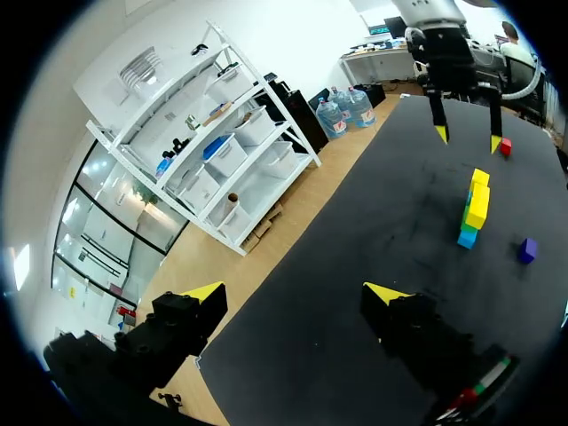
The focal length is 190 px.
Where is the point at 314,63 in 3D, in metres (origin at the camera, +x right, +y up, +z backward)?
(0.273, 1.915, -1.738)

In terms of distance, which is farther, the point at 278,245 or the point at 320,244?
the point at 278,245

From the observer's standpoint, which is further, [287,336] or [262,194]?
[262,194]

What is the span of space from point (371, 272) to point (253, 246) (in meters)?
1.372

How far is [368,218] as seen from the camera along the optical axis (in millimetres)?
358

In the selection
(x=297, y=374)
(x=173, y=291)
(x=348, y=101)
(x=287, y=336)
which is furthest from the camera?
(x=173, y=291)

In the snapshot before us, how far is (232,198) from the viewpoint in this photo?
1.362 meters

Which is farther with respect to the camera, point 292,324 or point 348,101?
point 348,101

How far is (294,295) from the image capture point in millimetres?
348

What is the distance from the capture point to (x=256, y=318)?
356 mm

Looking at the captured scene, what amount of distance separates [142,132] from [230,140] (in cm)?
86.7

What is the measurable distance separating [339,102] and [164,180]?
1.790 metres

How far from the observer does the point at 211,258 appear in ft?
5.937

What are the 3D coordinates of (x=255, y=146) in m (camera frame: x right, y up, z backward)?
(-0.299, 0.559, -1.396)

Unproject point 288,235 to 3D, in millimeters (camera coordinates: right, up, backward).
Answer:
(-30, -145, -1450)

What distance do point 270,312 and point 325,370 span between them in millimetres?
166

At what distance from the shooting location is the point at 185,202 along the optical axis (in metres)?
1.168

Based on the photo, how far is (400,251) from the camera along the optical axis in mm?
285

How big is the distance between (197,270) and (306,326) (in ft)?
6.302

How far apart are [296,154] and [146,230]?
8.402 ft

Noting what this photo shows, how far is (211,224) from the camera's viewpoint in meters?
1.386

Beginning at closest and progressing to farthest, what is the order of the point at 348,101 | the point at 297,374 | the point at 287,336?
the point at 297,374
the point at 287,336
the point at 348,101

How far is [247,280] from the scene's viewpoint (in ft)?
4.589
